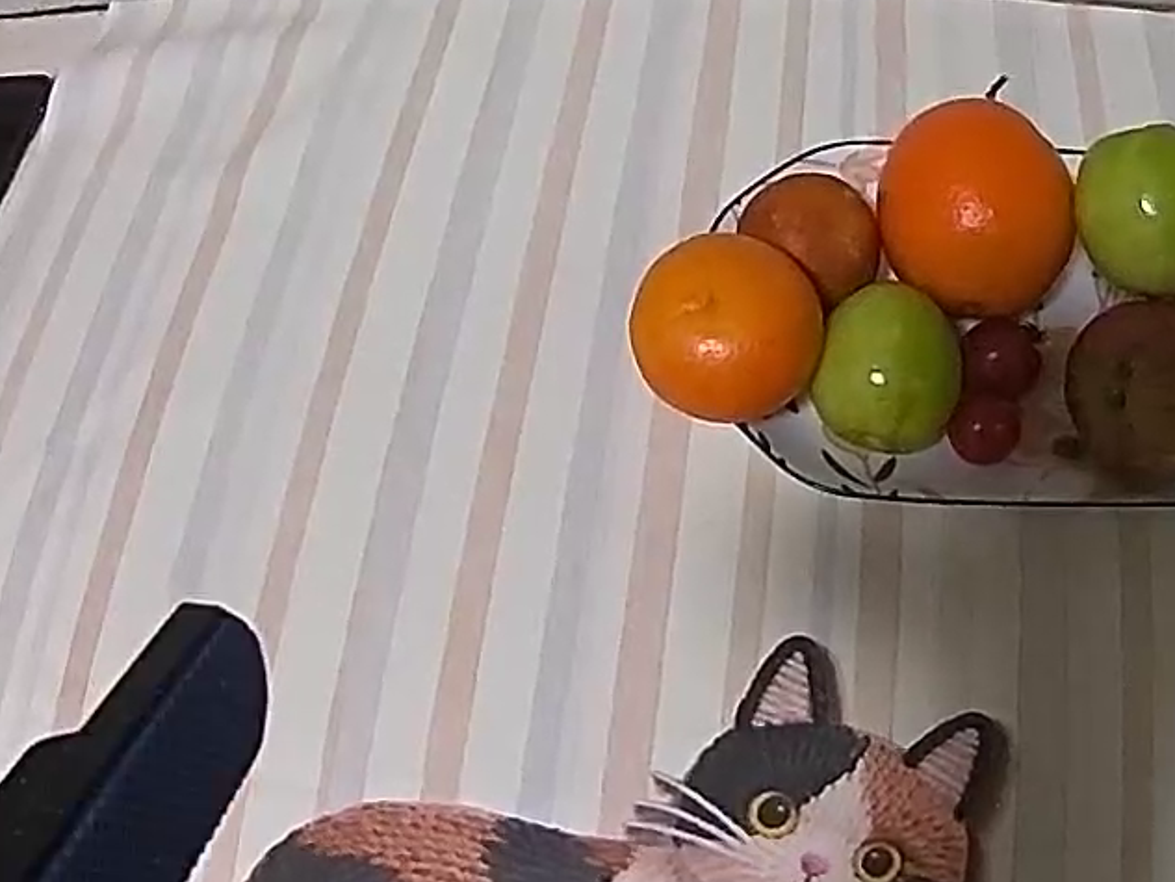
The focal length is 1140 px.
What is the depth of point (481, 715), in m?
0.37
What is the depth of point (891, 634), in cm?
38.4
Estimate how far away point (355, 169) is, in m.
0.51
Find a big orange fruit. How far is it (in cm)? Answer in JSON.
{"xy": [721, 329], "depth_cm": 36.7}
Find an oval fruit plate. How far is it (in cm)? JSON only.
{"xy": [1051, 472], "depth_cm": 39.9}
